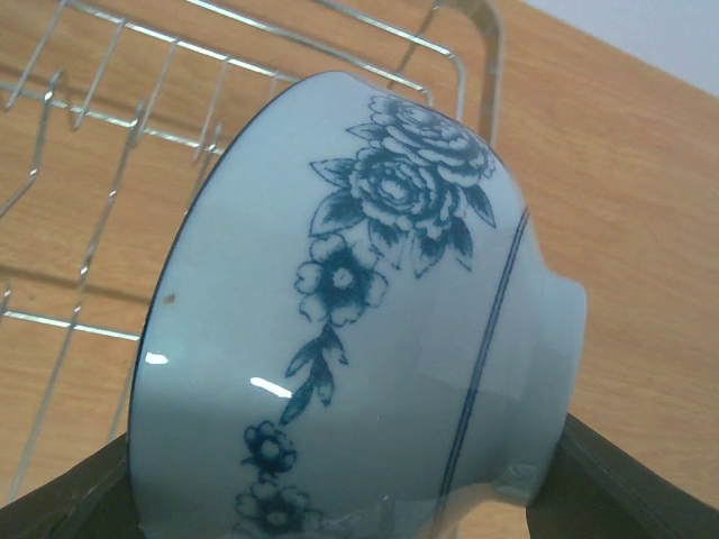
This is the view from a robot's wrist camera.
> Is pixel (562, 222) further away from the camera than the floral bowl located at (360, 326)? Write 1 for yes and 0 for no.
1
